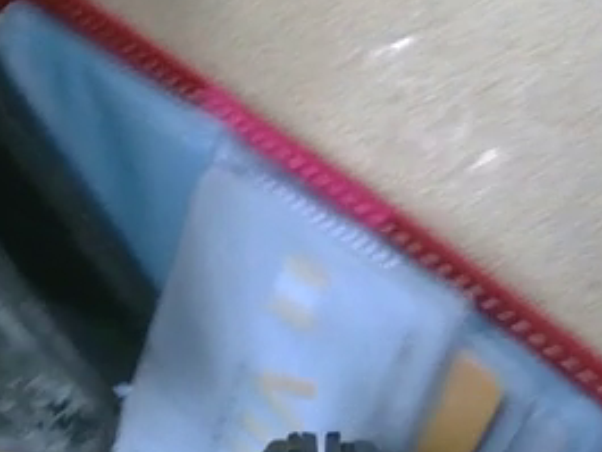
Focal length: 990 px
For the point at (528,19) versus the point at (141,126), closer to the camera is the point at (528,19).
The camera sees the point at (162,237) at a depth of 7.3 inches.
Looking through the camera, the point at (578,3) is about 5.5 inches away.
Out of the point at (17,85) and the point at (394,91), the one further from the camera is the point at (17,85).
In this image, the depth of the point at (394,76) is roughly 6.3 inches.
